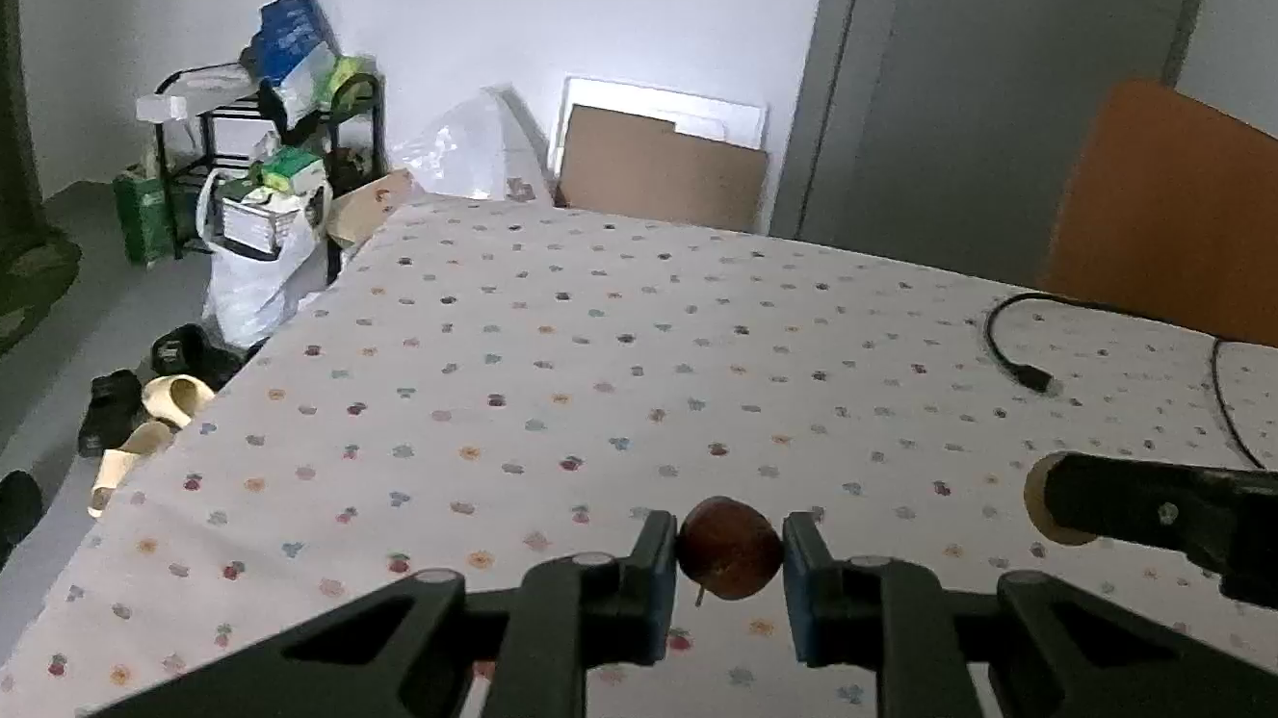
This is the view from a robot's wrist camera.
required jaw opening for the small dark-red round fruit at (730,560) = 2.2 centimetres
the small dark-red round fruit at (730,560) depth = 14.4 centimetres
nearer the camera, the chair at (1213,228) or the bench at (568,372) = the bench
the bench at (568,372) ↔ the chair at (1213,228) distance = 68.3 centimetres
